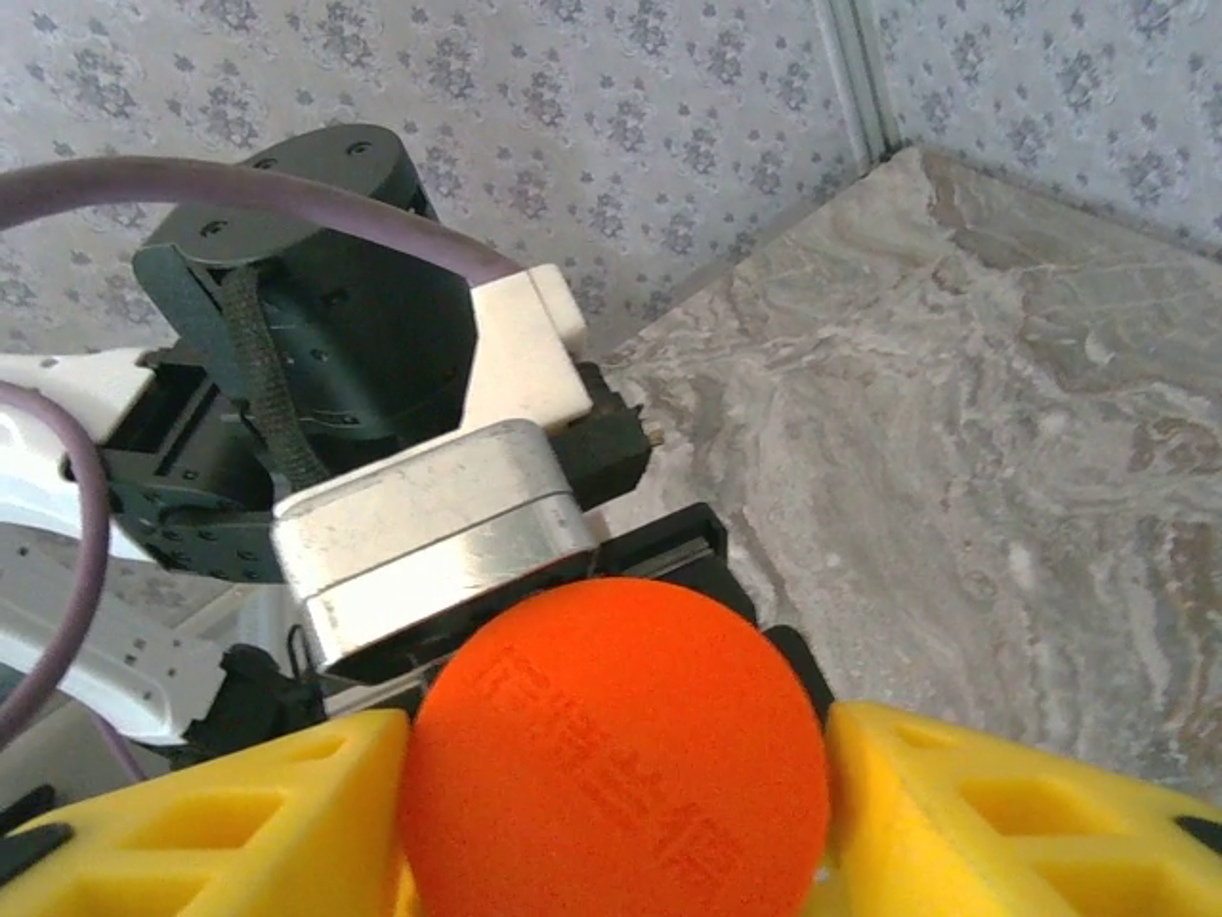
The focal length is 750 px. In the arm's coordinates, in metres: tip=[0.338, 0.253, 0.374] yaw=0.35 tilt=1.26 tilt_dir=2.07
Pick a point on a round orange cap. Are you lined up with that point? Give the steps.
Round orange cap: pixel (611, 707)
Going straight down, the gripper lands at: (622, 741)
Error right in the image ≈ 0.004 m
Error up in the image ≈ 0.000 m
Image right, in the arm's axes = (cos(yaw), sin(yaw)) = (cos(0.35), sin(0.35)) = (0.939, 0.343)
Image up, in the arm's axes = (-sin(yaw), cos(yaw)) = (-0.343, 0.939)
Move = error right × image right + error up × image up = 0.004 × (0.939, 0.343) + 0.000 × (-0.343, 0.939) = (0.004, 0.001) m
Goal = tip + move = (0.338, 0.253) + (0.004, 0.001) = (0.342, 0.254) m
Length of the move = √(0.004² + 0.001²) = 0.004 m
Lined up (within 0.02 m)? 0.004 < 0.02, so yes
